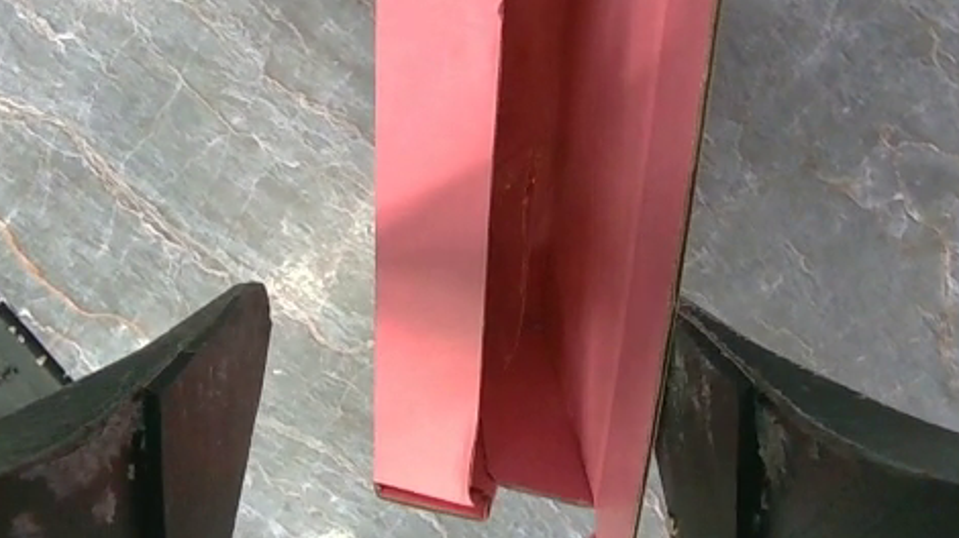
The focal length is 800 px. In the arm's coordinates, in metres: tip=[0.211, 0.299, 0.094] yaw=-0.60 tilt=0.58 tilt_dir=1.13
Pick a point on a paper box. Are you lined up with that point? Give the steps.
Paper box: pixel (547, 15)
Spot straight below the gripper: (447, 302)
Gap right in the picture: about 0.018 m
Gap up in the picture: about 0.048 m
Picture right, in the arm's axes = (cos(yaw), sin(yaw)) = (cos(-0.60), sin(-0.60)) = (0.825, -0.565)
Picture up, in the arm's axes = (-sin(yaw), cos(yaw)) = (0.565, 0.825)
Move = gap right * picture right + gap up * picture up = 0.018 * (0.825, -0.565) + 0.048 * (0.565, 0.825) = (0.042, 0.029) m
Target = tip + move = (0.211, 0.299) + (0.042, 0.029) = (0.253, 0.328) m
Distance to move = sqrt(0.042^2 + 0.029^2) = 0.051 m
Lined up (within 0.02 m)? 0.051 >= 0.02, so no
